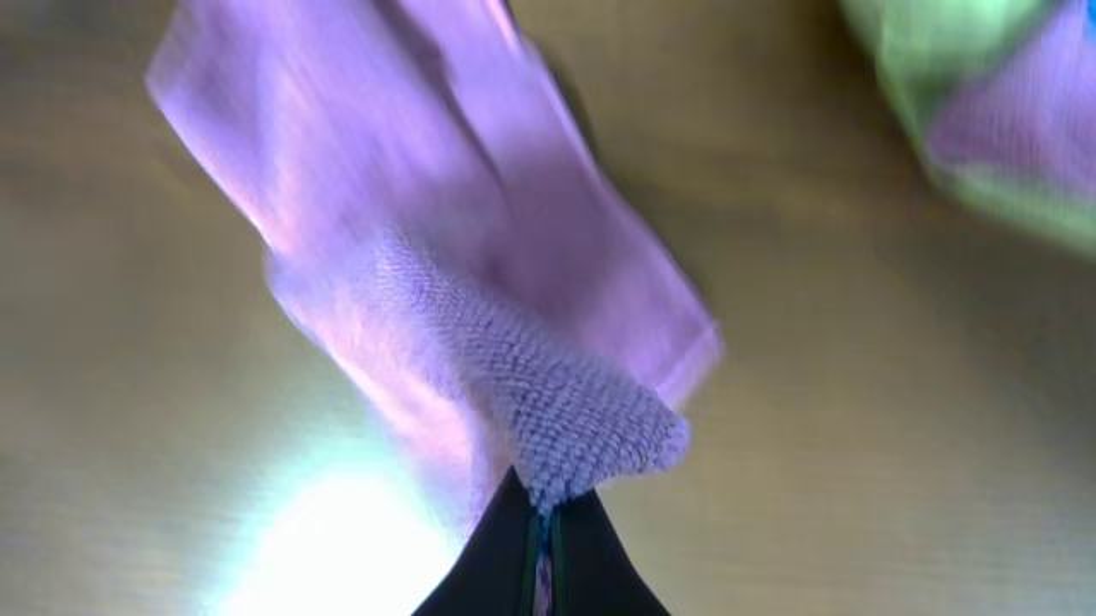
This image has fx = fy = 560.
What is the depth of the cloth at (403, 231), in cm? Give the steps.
True size: about 13.8 cm
Edges: (286, 308), (571, 121)
Size in pixels = sqrt((571 - 286)^2 + (308 - 121)^2) = 341 px
Distance from the camera = focal length * true size / size in pixels = 560 * 13.8 / 341 = 22.7 cm
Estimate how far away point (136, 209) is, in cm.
22.6
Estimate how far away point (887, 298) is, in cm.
22.8
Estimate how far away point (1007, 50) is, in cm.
21.7
